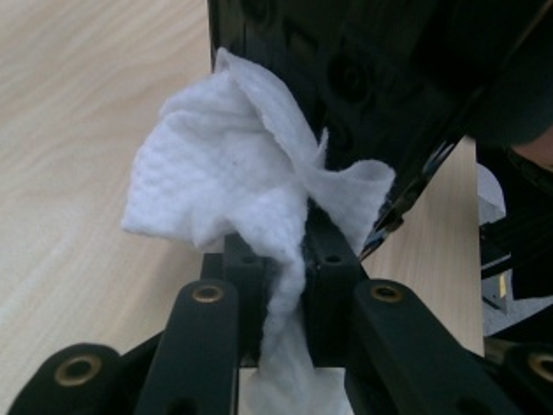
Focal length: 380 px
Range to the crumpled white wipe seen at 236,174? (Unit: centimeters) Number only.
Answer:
9.4
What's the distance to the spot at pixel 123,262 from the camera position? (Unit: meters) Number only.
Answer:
0.157
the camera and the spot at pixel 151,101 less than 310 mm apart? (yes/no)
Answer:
yes
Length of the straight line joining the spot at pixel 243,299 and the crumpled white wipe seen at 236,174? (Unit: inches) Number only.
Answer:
1.2
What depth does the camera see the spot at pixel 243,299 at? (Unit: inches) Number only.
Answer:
3.1
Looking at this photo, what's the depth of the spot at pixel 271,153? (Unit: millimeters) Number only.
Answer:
94
